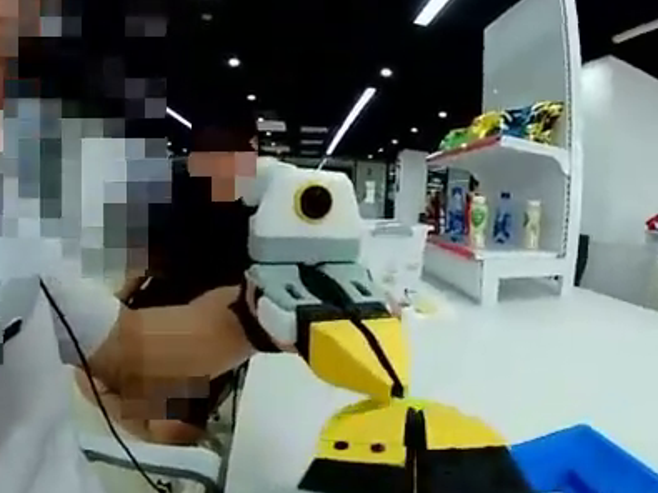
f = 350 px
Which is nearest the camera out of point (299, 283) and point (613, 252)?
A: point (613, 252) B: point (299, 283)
B

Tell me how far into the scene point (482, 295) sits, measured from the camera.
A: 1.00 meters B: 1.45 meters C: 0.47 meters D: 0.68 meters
A

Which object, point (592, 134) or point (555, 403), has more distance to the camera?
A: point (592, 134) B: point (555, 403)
A

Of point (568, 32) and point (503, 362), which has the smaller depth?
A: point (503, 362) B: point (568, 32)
A

